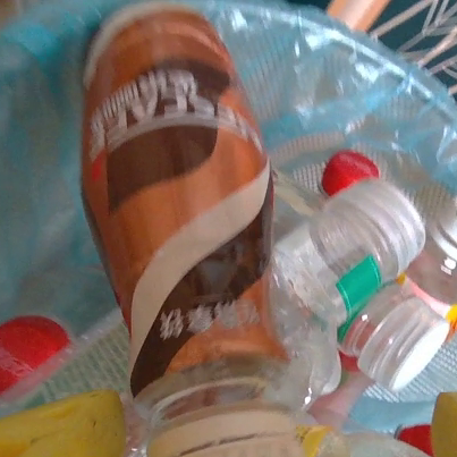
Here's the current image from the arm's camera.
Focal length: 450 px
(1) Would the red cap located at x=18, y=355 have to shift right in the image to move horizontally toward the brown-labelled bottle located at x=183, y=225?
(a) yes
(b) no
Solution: (a)
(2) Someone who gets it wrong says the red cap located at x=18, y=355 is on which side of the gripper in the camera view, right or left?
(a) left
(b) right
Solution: (b)
